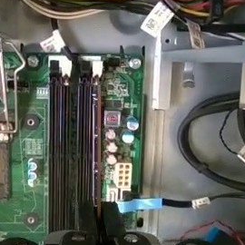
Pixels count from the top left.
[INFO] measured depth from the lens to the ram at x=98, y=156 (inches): 10.4
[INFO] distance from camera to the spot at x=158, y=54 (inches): 10.5
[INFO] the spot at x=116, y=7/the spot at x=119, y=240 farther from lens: spot at x=116, y=7
